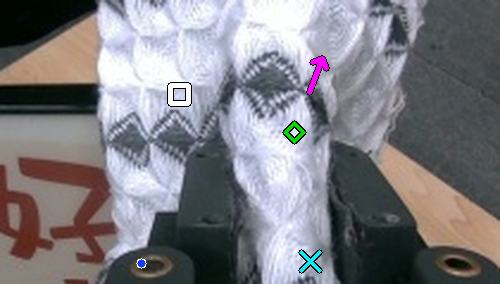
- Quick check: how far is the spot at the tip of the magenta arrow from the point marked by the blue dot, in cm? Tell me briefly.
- 4 cm
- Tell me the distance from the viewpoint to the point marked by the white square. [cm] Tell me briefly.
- Somewhere near 10 cm.
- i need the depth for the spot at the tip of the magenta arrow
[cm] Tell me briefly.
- About 8 cm.
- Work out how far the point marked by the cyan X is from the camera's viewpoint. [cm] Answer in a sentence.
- Its depth is about 8 cm.
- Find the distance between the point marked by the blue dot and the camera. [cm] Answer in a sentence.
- It's about 7 cm away.
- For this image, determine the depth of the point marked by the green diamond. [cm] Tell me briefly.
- Maybe 8 cm.
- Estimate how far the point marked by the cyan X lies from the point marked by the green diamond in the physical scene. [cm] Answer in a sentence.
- They're about 2 cm apart.
